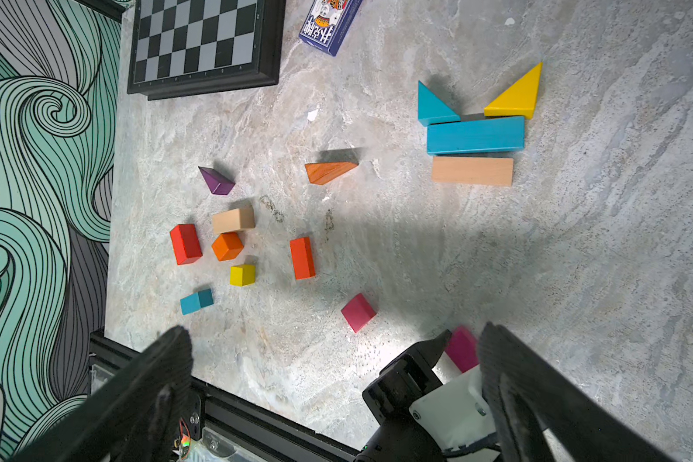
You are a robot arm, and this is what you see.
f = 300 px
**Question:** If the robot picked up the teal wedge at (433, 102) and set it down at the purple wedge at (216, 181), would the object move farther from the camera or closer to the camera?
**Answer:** Farther.

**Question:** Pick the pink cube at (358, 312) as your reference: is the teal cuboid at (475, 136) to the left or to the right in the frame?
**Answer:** Right.

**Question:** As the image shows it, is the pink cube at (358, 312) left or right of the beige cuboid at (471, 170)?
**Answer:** Left.

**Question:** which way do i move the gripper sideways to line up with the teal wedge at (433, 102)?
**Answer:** Right.

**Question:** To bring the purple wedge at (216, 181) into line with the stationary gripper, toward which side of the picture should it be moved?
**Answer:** Right.

